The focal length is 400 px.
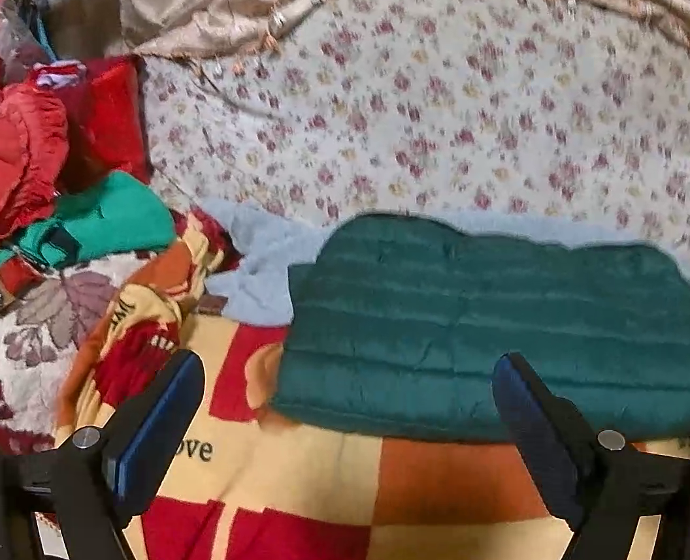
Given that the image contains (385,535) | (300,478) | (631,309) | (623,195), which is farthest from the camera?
(623,195)

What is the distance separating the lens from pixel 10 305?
0.35 metres

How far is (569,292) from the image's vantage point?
334mm

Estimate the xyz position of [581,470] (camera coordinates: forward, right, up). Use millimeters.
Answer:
(64, 47, -39)

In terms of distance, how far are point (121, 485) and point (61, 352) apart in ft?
1.32

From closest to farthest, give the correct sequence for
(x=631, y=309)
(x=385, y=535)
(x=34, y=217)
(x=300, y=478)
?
1. (x=385, y=535)
2. (x=300, y=478)
3. (x=631, y=309)
4. (x=34, y=217)

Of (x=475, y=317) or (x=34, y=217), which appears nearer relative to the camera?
(x=475, y=317)

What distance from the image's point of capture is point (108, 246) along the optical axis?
48.8 centimetres

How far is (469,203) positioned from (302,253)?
272mm

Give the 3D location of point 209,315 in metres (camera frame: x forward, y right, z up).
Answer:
(0.510, -0.178, -0.048)

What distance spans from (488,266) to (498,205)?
260mm

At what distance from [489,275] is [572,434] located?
0.31 metres

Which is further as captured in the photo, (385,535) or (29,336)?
(29,336)

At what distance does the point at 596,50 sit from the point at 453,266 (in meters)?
0.54

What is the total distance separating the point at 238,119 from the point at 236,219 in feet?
0.76

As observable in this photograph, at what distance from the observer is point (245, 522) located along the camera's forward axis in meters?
0.26

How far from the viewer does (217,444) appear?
0.32 metres

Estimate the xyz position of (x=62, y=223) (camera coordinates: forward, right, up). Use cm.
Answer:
(47.2, -40.7, 7.4)

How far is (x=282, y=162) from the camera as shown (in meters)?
0.67

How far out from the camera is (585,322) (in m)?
0.31

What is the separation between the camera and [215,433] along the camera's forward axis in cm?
33.2

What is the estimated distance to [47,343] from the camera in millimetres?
352

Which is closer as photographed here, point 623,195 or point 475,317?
point 475,317
